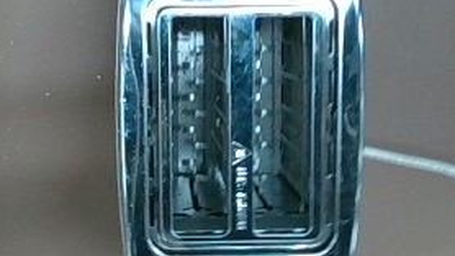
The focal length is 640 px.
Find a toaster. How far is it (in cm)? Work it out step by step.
Location: (241, 118)
Edges: (117, 118), (362, 118)
Apparent span = 362 - 117 = 245 px
Real span: about 15.3 cm
Depth = focal length * real span / apparent span = 640 * 15.3 / 245 = 40.0 cm
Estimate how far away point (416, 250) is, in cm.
58.8
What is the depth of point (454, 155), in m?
0.579
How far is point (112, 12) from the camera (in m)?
0.566
